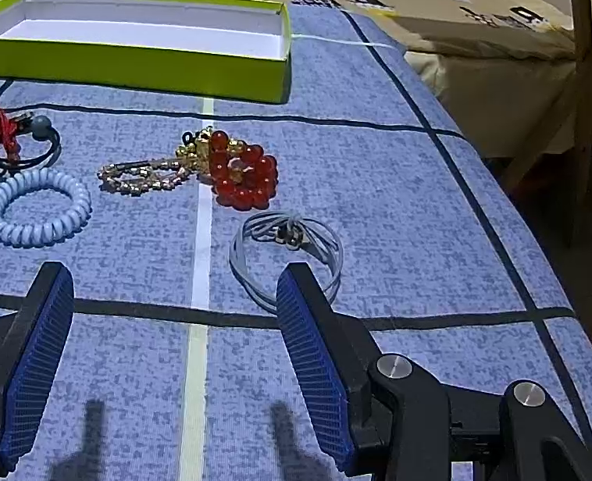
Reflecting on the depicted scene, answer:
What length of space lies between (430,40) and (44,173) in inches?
25.49

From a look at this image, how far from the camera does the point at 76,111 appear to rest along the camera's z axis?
10.97 inches

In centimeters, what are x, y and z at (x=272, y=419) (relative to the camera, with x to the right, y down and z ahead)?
(-0.5, 6.2, 15.8)

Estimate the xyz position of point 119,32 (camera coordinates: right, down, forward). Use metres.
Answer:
(-0.159, -0.193, 0.394)

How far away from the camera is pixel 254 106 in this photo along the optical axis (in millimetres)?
322

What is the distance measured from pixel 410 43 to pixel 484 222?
0.506 metres

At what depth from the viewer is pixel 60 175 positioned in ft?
0.729

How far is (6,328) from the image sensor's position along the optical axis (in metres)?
0.083

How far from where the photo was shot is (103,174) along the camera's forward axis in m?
0.233

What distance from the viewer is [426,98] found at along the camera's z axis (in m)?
0.374

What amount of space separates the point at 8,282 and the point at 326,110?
0.237 metres

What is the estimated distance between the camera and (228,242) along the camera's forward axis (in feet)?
0.716

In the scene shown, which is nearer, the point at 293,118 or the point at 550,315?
the point at 550,315

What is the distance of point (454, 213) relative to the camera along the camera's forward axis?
264mm

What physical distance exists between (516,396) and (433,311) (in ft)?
0.427

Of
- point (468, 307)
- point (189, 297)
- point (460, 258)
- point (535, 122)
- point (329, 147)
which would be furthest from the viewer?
point (535, 122)

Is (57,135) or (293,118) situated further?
(293,118)
